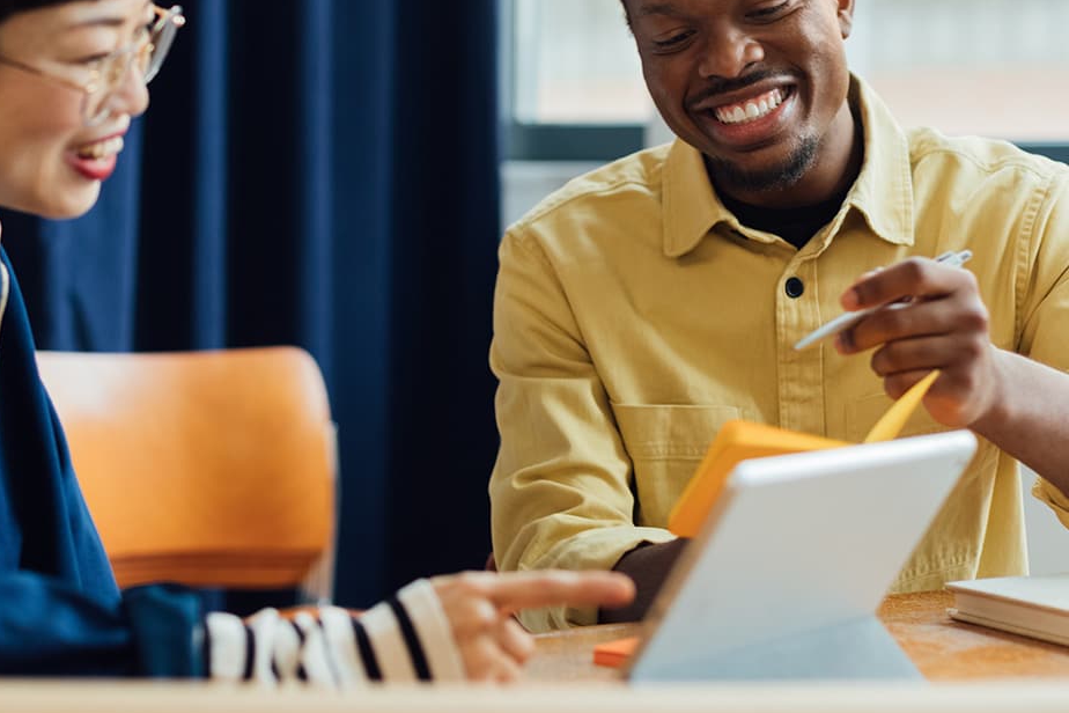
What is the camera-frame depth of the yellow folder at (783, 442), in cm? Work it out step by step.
Opposite edges: (676, 503), (936, 373)
Actual span across the line of sight ≈ 16.7 cm
Apparent span = √((936 - 676)² + (503 - 373)²) = 291 px
Focal length ≈ 1530 px
Distance from the camera = focal length · actual span / apparent span = 1530 · 16.7 / 291 = 87.8 cm
